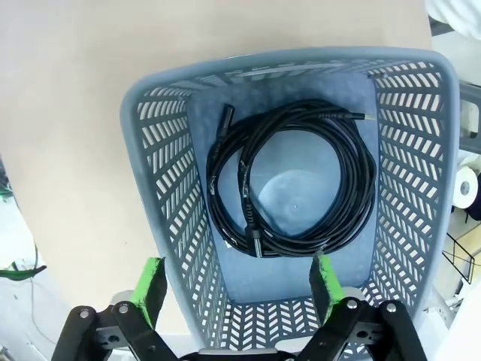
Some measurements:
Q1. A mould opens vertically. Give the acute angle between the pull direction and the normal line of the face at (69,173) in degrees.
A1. Approximately 0°.

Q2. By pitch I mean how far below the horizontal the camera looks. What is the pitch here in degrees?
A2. Approximately 70°.

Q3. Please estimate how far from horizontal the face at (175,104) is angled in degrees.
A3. Approximately 87°.

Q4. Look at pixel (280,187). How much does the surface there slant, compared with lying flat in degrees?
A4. Approximately 1°.

